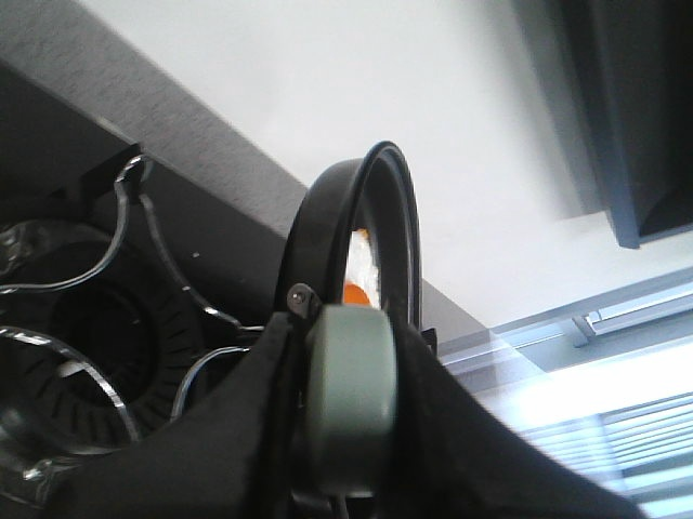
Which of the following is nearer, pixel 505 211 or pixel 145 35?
pixel 145 35

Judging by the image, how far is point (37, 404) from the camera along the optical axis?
242mm

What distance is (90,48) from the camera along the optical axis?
0.412 meters

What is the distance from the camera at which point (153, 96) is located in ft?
1.496

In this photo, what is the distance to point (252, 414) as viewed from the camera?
0.250 ft

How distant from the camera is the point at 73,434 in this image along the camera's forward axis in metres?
0.252

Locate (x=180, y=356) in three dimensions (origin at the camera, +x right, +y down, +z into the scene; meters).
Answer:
(-0.100, 0.073, 0.320)

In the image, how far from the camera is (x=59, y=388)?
0.838 feet

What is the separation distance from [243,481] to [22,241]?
275 mm

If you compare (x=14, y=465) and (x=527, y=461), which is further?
(x=14, y=465)

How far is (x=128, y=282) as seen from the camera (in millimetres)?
311

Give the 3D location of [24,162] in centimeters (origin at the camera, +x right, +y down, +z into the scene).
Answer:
(-19.6, -4.4, 32.5)

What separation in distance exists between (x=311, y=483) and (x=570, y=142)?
0.617m

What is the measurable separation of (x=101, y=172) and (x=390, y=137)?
33.3cm

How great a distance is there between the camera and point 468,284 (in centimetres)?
97.0

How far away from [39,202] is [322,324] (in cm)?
25.5

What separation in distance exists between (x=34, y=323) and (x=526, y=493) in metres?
0.264

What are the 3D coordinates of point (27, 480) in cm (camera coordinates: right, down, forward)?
(-14.8, 11.3, 24.6)

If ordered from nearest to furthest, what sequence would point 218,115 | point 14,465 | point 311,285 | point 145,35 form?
point 311,285, point 14,465, point 145,35, point 218,115

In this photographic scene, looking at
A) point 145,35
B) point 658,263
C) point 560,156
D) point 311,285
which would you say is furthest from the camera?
point 658,263

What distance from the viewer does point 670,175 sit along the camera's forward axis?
663 millimetres

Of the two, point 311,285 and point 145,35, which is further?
point 145,35

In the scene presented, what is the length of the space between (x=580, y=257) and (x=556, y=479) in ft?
3.130
